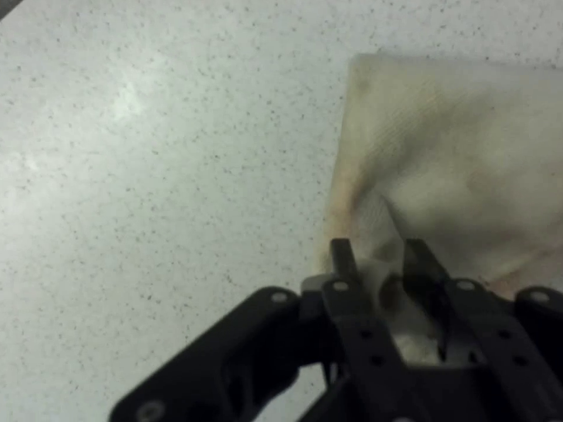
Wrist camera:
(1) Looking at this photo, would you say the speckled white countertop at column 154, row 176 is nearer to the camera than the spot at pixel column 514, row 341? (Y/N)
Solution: N
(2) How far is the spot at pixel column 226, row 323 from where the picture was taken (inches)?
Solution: approx. 4.3 in
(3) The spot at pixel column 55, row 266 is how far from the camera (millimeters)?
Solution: approx. 262 mm
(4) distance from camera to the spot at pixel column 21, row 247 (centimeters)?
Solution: approx. 26.2 cm
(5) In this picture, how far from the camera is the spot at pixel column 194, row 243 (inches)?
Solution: approx. 9.8 in
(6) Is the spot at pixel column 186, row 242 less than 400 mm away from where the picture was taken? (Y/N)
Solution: Y
